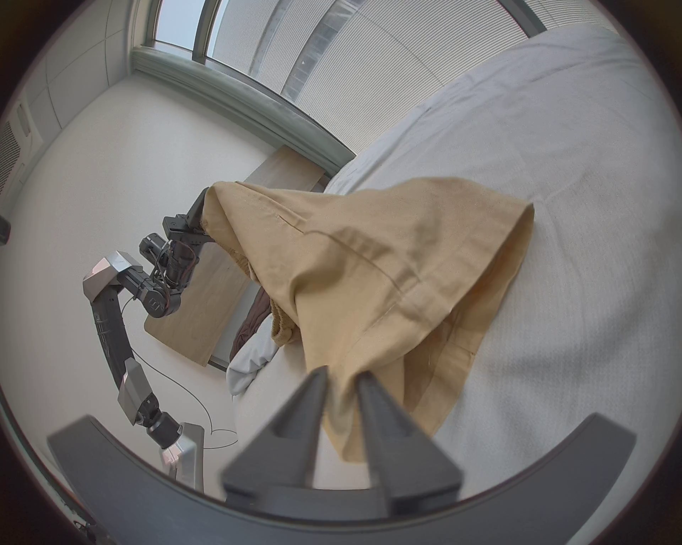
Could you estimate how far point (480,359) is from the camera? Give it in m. Estimated at 0.091 metres.
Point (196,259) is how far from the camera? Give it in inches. It's about 11.6 inches away.
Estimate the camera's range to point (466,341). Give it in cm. That's 9.9 centimetres.
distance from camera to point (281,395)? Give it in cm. Depth: 25.7 centimetres.
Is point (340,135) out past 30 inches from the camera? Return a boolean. True
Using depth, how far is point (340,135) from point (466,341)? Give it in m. Looks like 1.507 metres.
